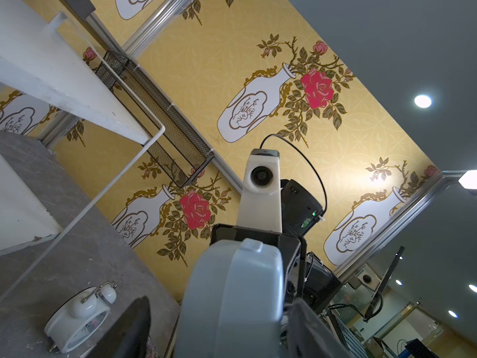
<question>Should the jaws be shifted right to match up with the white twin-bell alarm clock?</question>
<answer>No.</answer>
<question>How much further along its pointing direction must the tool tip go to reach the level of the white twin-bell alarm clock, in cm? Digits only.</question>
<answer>14.4</answer>
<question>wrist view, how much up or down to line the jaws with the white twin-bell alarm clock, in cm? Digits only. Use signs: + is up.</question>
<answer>-23.0</answer>
